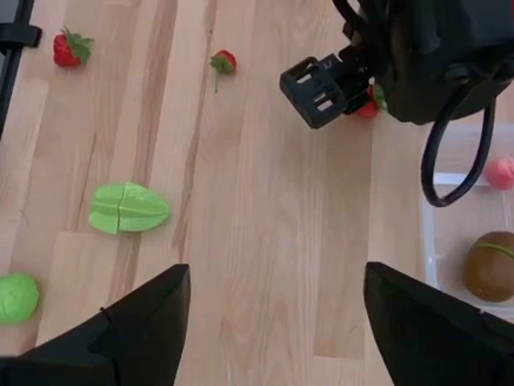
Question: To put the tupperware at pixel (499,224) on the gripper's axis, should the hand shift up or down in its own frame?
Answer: Go down.

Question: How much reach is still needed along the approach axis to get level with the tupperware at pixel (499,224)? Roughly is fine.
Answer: That'd be 25 centimeters.

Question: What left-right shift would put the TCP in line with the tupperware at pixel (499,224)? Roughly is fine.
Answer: 25 centimeters right.

